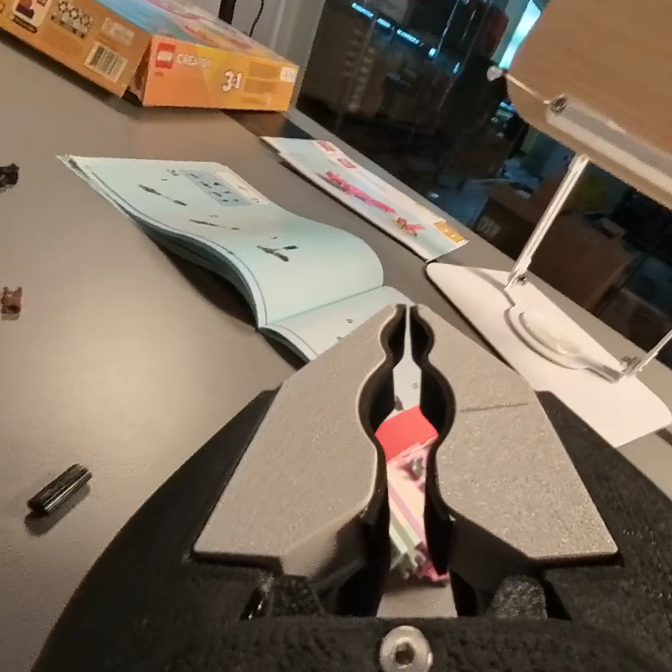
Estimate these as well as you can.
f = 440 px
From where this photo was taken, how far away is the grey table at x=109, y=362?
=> ~0.21 metres
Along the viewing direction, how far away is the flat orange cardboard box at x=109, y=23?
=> ~0.42 metres
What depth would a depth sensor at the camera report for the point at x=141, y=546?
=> ~0.07 metres
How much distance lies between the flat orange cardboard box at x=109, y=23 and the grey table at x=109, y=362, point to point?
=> ~0.36 metres
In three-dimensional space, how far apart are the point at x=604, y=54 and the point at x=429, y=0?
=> ~4.29 metres
